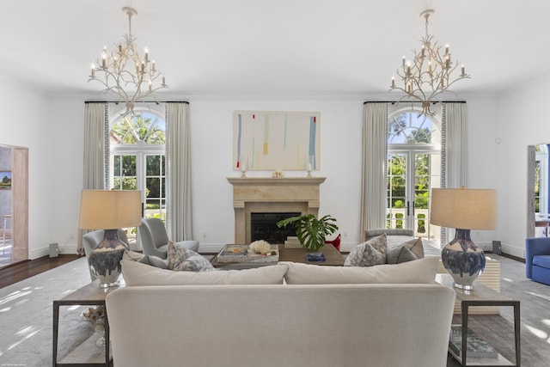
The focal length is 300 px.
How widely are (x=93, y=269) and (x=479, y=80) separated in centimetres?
631

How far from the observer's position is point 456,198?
234 centimetres

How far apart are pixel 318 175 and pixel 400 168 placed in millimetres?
1761

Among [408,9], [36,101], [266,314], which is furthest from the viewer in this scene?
[36,101]

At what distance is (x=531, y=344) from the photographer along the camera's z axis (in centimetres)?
257

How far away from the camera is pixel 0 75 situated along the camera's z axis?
16.2 ft

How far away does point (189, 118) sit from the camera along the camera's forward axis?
6.05 metres

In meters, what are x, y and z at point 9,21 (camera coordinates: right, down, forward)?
(-2.97, -1.81, 3.37)

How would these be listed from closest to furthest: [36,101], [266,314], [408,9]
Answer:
1. [266,314]
2. [408,9]
3. [36,101]

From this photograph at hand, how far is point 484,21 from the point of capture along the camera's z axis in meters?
3.39

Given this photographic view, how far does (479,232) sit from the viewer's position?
6.12m

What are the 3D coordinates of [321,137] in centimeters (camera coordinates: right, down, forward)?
(94, -94, 608)

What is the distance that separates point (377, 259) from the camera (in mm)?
2307

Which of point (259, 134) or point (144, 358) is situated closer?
point (144, 358)

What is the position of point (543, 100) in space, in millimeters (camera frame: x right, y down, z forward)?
(4648, -1443, 5223)

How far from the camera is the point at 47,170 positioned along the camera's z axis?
5.95 metres

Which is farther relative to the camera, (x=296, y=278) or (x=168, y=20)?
(x=168, y=20)

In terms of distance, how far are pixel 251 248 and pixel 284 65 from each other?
110 inches

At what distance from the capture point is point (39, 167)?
579 cm

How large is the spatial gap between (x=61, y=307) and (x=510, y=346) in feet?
14.3

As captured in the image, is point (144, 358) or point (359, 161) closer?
point (144, 358)

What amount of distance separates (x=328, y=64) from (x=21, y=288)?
5302 millimetres

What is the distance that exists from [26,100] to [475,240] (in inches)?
353
